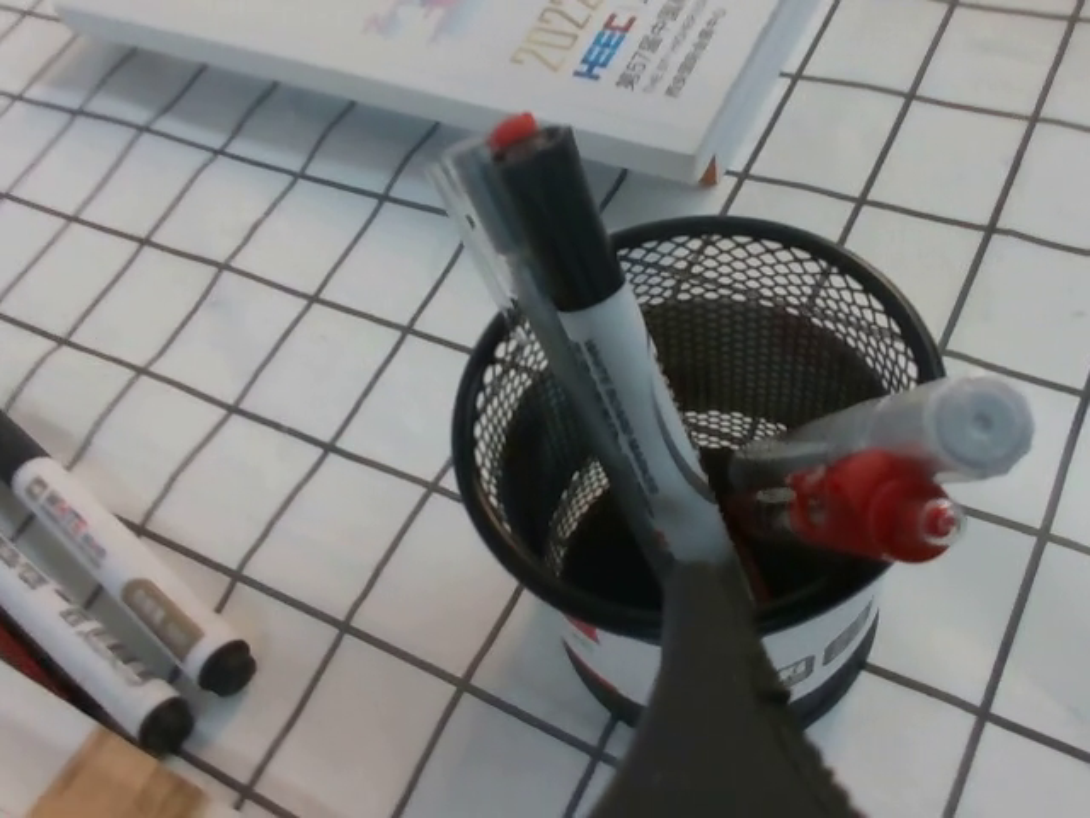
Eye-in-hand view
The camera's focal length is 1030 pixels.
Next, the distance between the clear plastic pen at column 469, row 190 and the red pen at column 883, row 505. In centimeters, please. That's roughly 9.7 cm.
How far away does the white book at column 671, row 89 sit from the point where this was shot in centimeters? The white book at column 671, row 89 sits about 32.8 cm away.
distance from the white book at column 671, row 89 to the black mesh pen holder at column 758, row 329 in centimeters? 12.8 cm or so.
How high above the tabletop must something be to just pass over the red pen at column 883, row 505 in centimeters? It reaches 13.7 cm.
